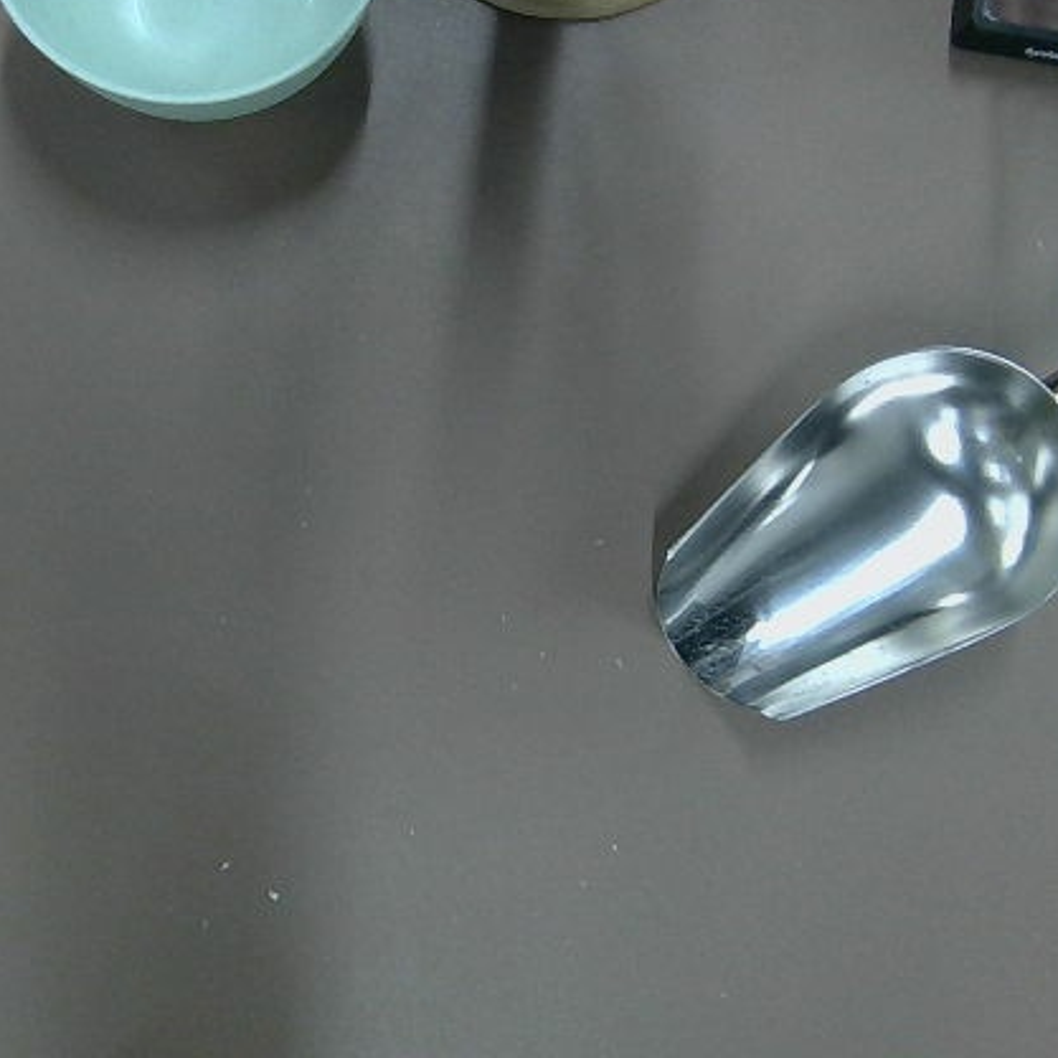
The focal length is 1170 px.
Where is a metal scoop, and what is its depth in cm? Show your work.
Position in the image: (919, 513)
Opposite edges: (919, 354), (1029, 610)
Apparent size = √((1029 − 919)² + (610 − 354)²) = 279 px
True size ≈ 9.2 cm
Distance = focal length × true size / apparent size = 1170 × 9.2 / 279 = 38.6 cm
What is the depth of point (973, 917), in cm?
40.8
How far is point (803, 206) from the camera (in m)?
0.441
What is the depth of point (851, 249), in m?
0.440
